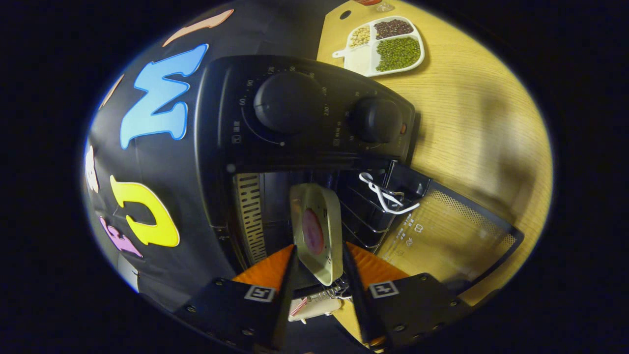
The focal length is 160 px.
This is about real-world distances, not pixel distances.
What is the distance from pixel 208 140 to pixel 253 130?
26mm

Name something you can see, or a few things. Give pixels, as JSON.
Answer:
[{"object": "worktop", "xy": [471, 123]}]

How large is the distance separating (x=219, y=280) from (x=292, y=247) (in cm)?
8.6

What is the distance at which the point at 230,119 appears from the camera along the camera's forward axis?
0.066 meters

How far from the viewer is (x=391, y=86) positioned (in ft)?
0.490

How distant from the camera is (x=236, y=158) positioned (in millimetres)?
76

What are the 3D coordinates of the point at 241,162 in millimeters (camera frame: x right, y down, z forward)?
(-41, -11, 78)

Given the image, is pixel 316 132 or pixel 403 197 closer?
pixel 316 132

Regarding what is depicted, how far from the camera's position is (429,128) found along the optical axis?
12.0 cm

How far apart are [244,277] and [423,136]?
21.1 cm

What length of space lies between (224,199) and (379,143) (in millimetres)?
119

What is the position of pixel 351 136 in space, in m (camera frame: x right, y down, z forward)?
(0.024, -0.034, 0.102)

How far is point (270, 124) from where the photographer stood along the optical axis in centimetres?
6.9

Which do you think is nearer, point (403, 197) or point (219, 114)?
point (219, 114)

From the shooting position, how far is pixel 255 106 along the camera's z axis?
0.065 metres

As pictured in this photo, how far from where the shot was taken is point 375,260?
101 mm

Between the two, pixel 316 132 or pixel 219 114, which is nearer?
pixel 219 114

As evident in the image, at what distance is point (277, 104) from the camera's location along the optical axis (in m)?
0.064
